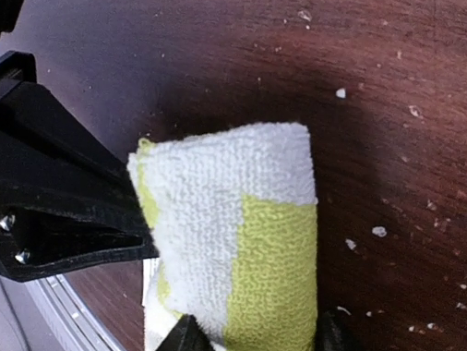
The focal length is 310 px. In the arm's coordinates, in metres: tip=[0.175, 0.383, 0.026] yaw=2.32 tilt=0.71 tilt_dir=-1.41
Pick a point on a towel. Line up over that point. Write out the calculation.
Towel: at (228, 197)
Going straight down, the gripper lands at: (259, 323)
Offset right in the picture ≈ 0.006 m (as if seen from straight overhead; perspective puts the point's pixel left of the landing spot)
Offset up in the picture ≈ 0.046 m
Picture right, in the arm's axes = (cos(yaw), sin(yaw)) = (cos(2.32), sin(2.32)) = (-0.681, 0.732)
Picture up, in the arm's axes = (-sin(yaw), cos(yaw)) = (-0.732, -0.681)
Move = offset right × picture right + offset up × picture up = 0.006 × (-0.681, 0.732) + 0.046 × (-0.732, -0.681) = (-0.038, -0.027) m
New position = tip + move = (0.175, 0.383) + (-0.038, -0.027) = (0.137, 0.356) m
Distance to move = √((-0.038)² + (-0.027)²) = 0.047 m
Lined up before moving (within 0.02 m)? 0.047 ≥ 0.02, so no
